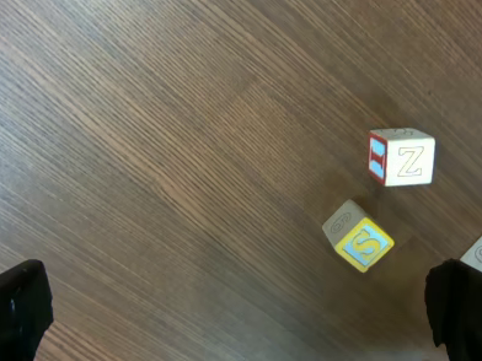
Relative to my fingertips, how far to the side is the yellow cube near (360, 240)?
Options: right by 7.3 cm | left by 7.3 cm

right by 7.3 cm

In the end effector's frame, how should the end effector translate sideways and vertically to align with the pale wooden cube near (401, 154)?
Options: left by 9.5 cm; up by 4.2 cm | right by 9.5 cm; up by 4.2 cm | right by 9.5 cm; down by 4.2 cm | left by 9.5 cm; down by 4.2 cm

right by 9.5 cm; down by 4.2 cm

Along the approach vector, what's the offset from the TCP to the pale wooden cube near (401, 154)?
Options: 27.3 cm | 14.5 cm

14.5 cm

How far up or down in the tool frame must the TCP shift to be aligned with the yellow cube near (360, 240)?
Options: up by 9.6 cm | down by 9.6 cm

down by 9.6 cm

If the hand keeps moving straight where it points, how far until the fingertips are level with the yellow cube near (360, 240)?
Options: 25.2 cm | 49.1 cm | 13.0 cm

13.0 cm

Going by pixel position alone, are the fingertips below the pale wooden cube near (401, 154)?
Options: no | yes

yes

